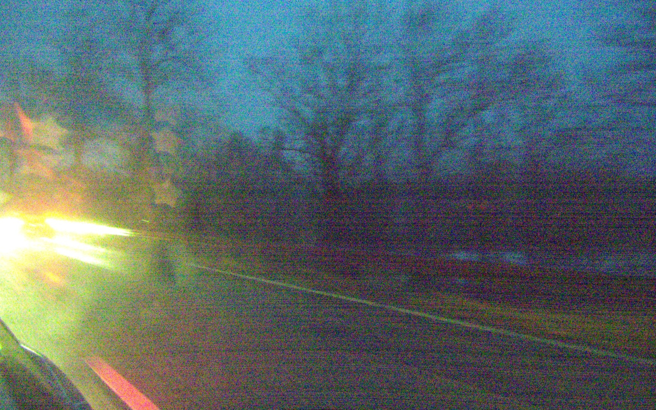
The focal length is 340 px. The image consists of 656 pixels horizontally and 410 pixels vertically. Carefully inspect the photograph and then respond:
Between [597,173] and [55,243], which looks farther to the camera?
[597,173]

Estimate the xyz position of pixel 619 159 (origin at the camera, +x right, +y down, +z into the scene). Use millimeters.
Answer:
(22535, -3251, 25930)

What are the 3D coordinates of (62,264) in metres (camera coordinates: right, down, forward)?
(-7.06, 1.61, 9.25)

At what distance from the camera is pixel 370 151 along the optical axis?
3325cm

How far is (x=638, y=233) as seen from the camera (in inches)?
1094

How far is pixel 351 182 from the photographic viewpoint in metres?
32.9

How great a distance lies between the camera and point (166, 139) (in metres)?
20.1

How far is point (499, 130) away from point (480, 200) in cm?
1304

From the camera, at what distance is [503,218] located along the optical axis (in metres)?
30.9

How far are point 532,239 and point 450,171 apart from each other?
30.7ft

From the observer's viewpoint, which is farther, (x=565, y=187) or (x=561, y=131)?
(x=561, y=131)

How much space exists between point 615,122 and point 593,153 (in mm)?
2555

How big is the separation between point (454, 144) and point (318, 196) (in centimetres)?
1497

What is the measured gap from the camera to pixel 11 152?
57.2m

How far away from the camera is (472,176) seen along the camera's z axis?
36062 mm

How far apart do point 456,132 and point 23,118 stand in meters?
56.3

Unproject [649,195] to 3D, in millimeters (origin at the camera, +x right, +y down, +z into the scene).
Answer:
(25433, -643, 26531)

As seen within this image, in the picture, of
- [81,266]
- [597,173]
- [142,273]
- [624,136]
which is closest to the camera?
[81,266]

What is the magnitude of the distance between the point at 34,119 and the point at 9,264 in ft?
168

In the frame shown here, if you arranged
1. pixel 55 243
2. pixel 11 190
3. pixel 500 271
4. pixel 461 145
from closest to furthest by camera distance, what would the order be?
1. pixel 55 243
2. pixel 500 271
3. pixel 461 145
4. pixel 11 190

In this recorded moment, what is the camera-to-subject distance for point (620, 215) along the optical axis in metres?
26.8

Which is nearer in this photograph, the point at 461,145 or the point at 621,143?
the point at 621,143

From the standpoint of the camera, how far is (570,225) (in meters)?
27.1
